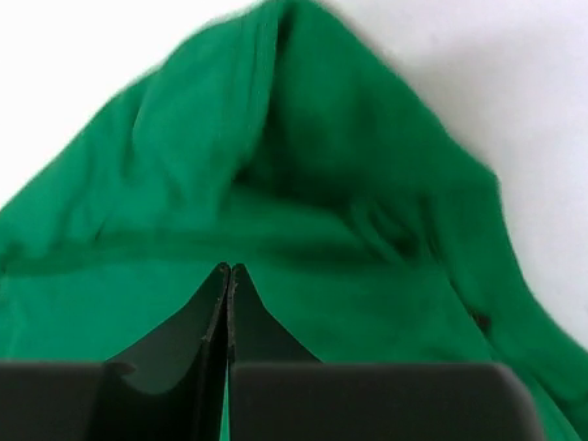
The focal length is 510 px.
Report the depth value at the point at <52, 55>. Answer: 15.6cm.
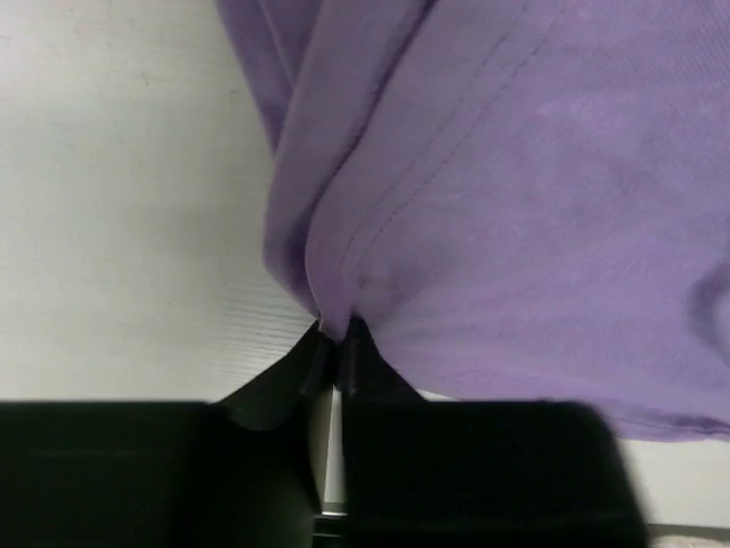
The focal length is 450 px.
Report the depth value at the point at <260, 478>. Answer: 5.1cm.
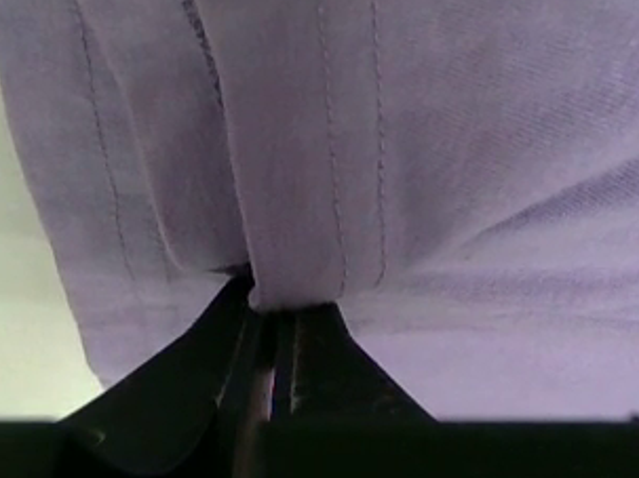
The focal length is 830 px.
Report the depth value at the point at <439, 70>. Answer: 10.4cm.
